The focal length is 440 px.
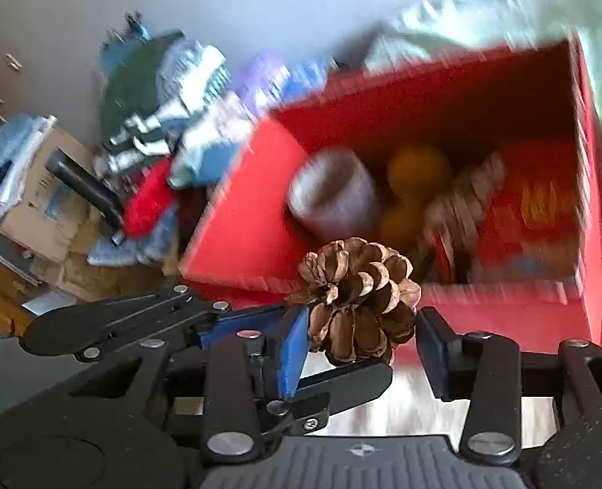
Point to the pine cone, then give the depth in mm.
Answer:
[358,298], 143 mm

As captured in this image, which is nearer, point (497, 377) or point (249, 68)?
point (497, 377)

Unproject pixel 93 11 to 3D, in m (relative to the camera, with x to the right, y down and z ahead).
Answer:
(-0.579, -0.595, 0.973)

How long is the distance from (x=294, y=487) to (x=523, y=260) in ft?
0.862

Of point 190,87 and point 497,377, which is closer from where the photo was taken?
point 497,377

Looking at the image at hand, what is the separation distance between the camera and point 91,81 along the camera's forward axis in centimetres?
130.2

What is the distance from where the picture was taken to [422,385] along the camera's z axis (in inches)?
12.29

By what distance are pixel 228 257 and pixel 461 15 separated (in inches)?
18.34

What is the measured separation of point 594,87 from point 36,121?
1.435 meters

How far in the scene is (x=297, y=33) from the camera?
0.803 m

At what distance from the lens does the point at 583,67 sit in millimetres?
215

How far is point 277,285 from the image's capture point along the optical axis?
275 mm

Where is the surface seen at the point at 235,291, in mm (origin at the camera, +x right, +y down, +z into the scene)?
(-47, 33, 312)

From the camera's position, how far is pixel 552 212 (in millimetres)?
271

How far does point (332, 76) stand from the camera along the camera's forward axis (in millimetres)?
717

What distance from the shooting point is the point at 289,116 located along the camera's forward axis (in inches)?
16.47

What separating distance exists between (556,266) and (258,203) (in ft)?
0.874

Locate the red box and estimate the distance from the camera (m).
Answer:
(269,206), 0.425 m

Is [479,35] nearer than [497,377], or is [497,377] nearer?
[497,377]
